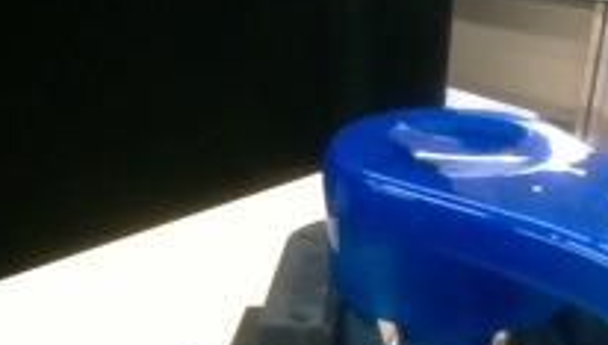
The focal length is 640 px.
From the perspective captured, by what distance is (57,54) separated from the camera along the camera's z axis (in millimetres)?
1293

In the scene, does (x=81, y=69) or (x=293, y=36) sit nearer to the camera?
(x=81, y=69)

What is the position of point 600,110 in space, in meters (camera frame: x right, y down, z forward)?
(0.785, -0.166, 1.638)

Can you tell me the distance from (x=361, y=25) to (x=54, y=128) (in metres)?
0.717

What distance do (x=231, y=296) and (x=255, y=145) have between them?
1.108m

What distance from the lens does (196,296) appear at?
52.6 cm

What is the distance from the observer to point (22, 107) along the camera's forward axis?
4.208ft

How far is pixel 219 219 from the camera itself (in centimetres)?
64.9

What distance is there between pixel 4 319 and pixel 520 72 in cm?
160.9

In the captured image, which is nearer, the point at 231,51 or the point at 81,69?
the point at 81,69

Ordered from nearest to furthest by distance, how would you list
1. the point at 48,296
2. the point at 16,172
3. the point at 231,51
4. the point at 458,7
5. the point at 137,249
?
the point at 48,296 < the point at 137,249 < the point at 16,172 < the point at 231,51 < the point at 458,7

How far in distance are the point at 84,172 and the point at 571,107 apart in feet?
4.083

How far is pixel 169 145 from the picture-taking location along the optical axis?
4.874ft

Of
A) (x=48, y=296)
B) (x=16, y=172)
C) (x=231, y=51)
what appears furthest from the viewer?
(x=231, y=51)

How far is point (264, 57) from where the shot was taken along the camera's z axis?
1.551 m

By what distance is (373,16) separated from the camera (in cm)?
155.3

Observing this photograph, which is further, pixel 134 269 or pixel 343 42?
pixel 343 42

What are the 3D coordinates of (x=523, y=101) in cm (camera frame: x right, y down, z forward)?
(64.3, -20.7, 183.5)

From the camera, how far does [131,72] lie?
138.5 cm

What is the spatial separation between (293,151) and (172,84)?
377mm

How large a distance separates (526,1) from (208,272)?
147.0cm

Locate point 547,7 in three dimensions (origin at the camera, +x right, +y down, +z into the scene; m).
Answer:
(0.651, -0.442, 1.689)

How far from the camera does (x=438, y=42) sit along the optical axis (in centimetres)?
143.3
